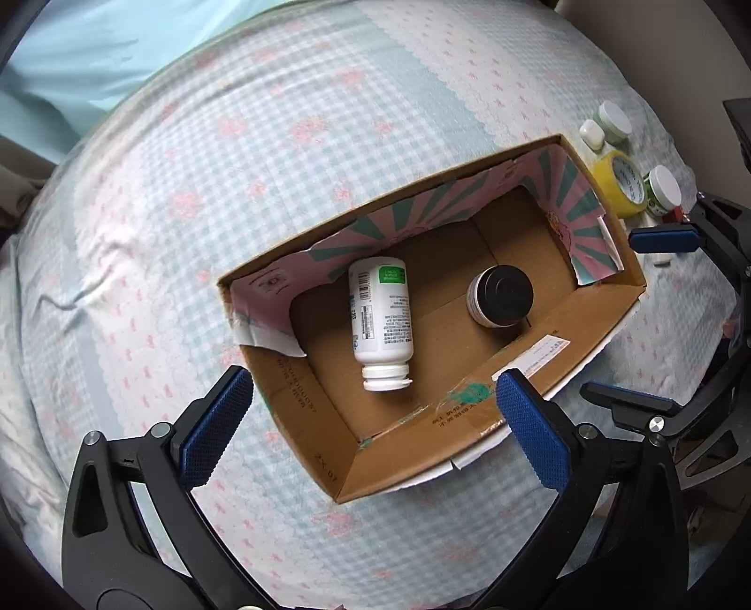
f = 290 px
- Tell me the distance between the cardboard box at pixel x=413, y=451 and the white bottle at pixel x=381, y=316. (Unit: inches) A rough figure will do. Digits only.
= 4
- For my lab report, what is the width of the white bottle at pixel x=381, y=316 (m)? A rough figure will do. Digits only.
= 0.05
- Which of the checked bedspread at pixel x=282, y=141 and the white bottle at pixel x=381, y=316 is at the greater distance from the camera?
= checked bedspread
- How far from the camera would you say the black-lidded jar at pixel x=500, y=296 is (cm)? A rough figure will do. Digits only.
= 23
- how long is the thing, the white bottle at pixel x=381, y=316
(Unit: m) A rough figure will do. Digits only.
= 0.11
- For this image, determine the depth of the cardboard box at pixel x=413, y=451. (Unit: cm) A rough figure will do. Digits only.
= 18
